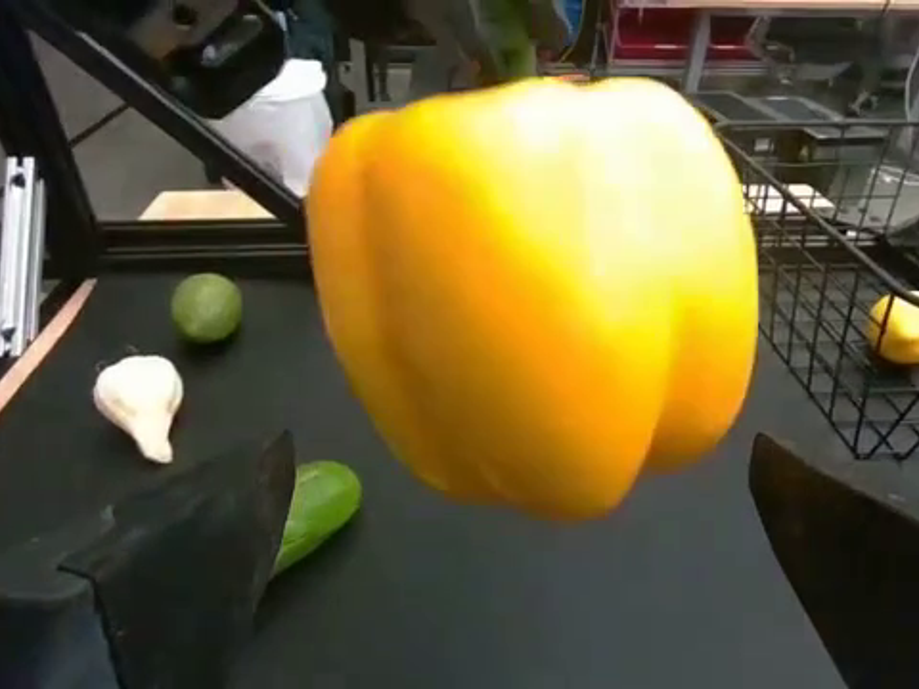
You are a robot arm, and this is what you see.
Query: If a scanner read this picture from top to bottom, which of the pepper at pixel 533,247 or the green cucumber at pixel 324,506 would get scanned last?
a) the pepper
b) the green cucumber
Result: b)
Query: Which sideways error, left or right from the camera's view, does the gripper have when the green cucumber is the reference?
a) left
b) right
Result: b)
Query: If the green cucumber and the pepper at pixel 533,247 swapped places, would the green cucumber end up farther left in the picture?
a) no
b) yes
Result: a)
Query: Would it be accurate to say the green cucumber is farther from the camera than the pepper at pixel 533,247?
a) yes
b) no
Result: a)
